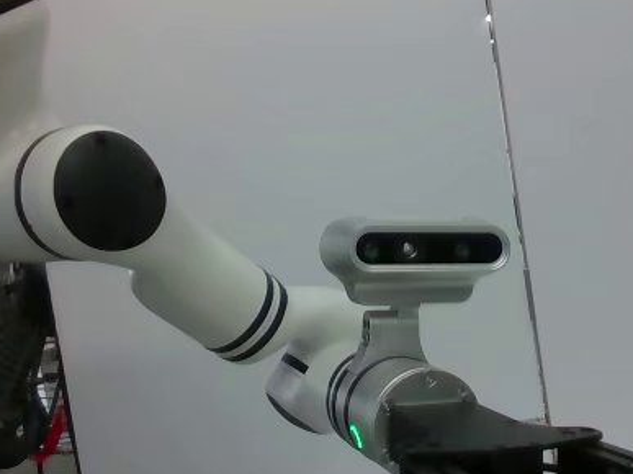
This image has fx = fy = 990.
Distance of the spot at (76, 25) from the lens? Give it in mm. 847
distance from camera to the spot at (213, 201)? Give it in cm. 84.9
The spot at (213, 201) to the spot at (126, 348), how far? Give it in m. 0.147
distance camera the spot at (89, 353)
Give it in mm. 865
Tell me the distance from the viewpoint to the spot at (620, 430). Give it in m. 0.842
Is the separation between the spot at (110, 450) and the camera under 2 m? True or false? true
